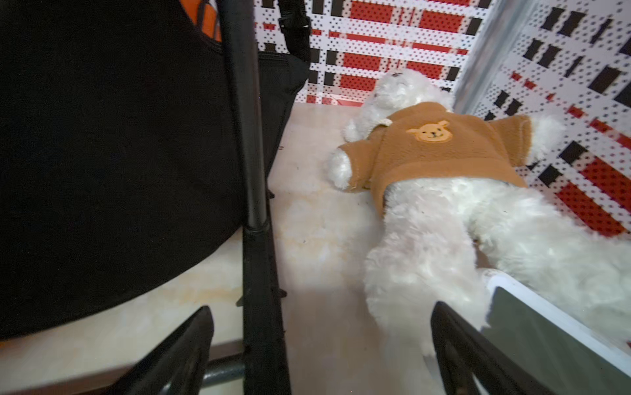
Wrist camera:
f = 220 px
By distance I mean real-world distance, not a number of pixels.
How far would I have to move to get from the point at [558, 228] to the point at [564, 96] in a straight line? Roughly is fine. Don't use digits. twenty-three centimetres
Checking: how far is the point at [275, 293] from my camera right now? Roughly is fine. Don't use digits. sixteen centimetres
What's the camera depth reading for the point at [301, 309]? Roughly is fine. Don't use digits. seventeen centimetres
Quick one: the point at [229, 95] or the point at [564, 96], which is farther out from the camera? the point at [564, 96]
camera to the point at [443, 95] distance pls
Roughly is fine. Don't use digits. twenty-six centimetres
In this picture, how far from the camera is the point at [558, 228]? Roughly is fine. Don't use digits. fifteen centimetres
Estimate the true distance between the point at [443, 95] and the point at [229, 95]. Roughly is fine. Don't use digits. twenty-six centimetres
